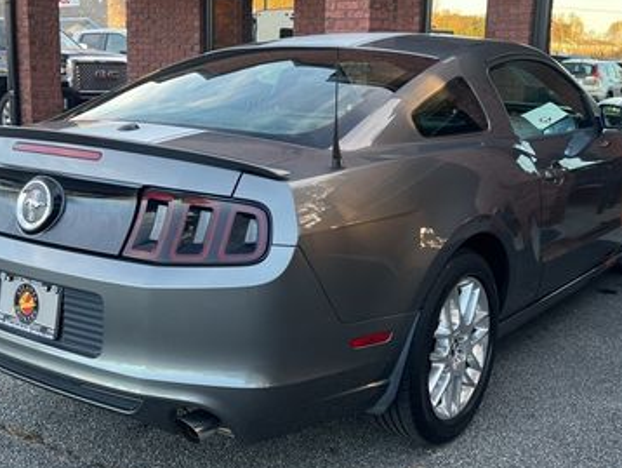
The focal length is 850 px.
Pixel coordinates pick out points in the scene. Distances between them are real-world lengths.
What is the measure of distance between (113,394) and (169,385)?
204mm

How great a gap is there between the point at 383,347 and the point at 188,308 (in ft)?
2.40

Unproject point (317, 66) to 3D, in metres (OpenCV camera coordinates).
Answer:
(0.02, -0.70, 3.61)

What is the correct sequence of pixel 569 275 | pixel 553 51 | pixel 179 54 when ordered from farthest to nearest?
pixel 179 54 > pixel 553 51 > pixel 569 275

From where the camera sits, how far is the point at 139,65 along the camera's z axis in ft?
42.3

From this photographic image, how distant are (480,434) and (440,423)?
31 centimetres

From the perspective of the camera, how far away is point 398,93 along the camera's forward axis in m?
3.28

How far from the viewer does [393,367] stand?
2963 mm

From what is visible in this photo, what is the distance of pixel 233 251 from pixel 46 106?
9762 millimetres

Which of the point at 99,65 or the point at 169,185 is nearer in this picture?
the point at 169,185

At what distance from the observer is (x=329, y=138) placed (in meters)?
2.94

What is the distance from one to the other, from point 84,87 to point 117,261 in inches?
435

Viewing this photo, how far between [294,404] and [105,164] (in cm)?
95

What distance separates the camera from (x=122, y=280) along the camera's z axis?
8.29 ft

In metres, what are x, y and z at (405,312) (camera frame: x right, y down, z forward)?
(0.32, 0.27, 2.91)

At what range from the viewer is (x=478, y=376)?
3472mm

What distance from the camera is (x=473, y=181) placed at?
3324mm

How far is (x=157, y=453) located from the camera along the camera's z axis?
321 centimetres

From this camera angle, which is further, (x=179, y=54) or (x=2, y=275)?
(x=179, y=54)

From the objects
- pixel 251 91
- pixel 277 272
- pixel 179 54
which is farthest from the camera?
pixel 179 54

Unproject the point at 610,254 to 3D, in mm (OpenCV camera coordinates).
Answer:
(1752, 122, 5036)

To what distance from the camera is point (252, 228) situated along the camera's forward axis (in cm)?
250

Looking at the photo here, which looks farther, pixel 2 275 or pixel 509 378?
pixel 509 378
